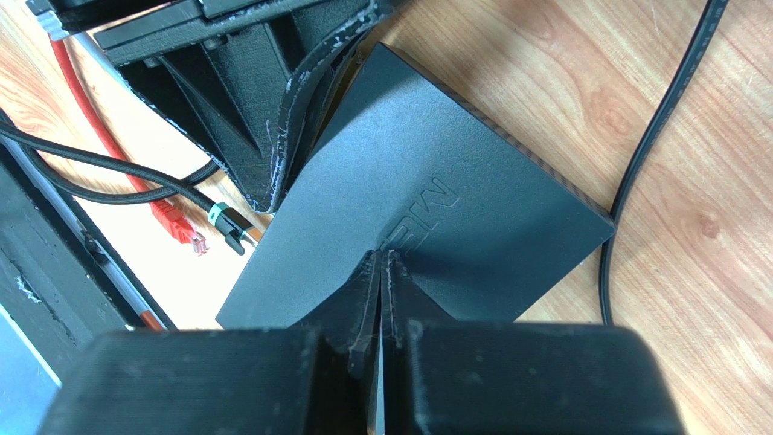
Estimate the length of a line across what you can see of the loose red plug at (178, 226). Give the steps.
True size ≈ 4.1 cm
Edges: (155, 201), (204, 254)
Apparent size = √((204 - 155)² + (254 - 201)²) = 72 px
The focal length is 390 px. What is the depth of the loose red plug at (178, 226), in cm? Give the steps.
Distance = focal length · true size / apparent size = 390 · 4.1 / 72 = 22.2 cm
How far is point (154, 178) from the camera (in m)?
0.210
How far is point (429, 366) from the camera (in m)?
0.032
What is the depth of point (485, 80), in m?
0.146
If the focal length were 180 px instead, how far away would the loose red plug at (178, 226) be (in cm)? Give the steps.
Distance = focal length · true size / apparent size = 180 · 4.1 / 72 = 10.2 cm
